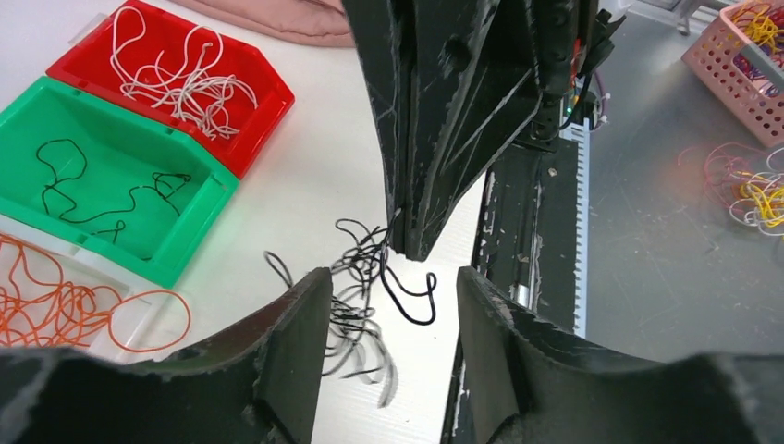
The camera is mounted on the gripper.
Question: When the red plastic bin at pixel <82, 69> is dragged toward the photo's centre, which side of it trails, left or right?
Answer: left

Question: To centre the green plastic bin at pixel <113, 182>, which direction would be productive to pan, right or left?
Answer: left

